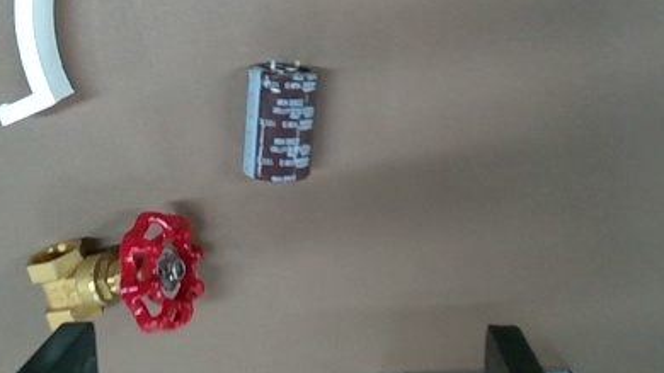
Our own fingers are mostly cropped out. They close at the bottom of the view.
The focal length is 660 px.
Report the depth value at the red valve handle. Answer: 27.7 centimeters
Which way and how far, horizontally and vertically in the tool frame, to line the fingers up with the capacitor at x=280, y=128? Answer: left by 1.1 centimeters and up by 4.6 centimeters
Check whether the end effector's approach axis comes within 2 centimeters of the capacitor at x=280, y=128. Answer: no
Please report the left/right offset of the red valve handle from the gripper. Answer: left by 6.1 centimeters
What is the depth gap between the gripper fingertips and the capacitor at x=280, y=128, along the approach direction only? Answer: 10.8 centimeters
